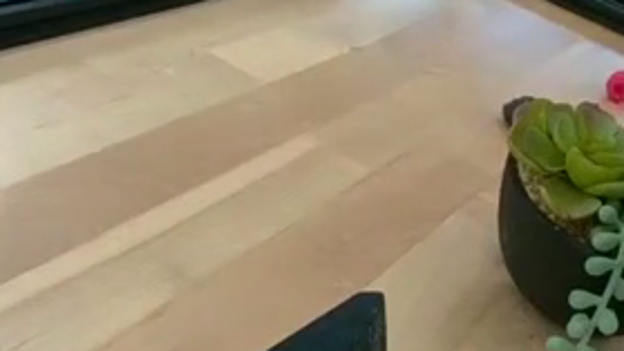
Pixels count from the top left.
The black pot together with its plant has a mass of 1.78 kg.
How far is the dark pot seen at (x=546, y=260) from where the picture was taken? Answer in mm.
=> Roughly 282mm.
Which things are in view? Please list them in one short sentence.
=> In view are a wooden surface, a black pot with a green succulent, trailing pale green leaves, a small pinkish-red item and some dark objects at the edges.
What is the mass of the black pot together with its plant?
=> The black pot and its plant have a mass of 1.78 kg.
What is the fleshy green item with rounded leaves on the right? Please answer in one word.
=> Succulent
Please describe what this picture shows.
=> The picture shows a wooden surface with a green succulent in a black pot on the right, a small pinkish-red item near the right edge, and dark objects at the edges of the view.
